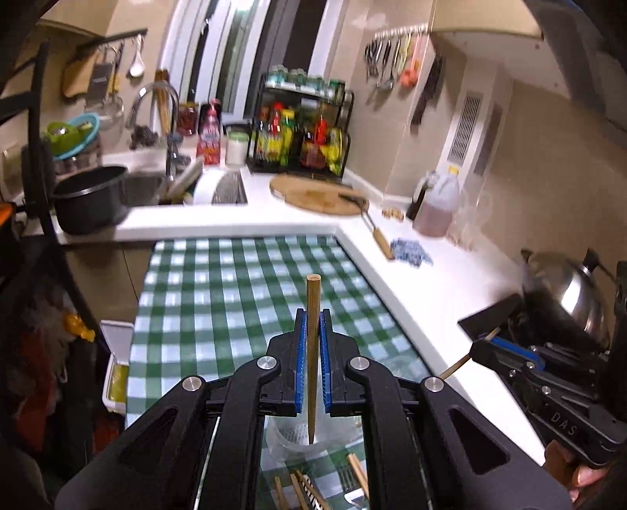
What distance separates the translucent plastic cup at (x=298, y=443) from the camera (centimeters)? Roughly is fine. 13
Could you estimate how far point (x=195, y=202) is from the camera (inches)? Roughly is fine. 24
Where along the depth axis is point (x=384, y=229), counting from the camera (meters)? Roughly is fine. 0.71
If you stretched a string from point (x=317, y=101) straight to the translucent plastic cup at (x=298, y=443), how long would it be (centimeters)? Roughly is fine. 112
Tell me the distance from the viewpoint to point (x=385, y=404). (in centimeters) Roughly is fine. 6
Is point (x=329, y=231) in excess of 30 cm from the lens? yes
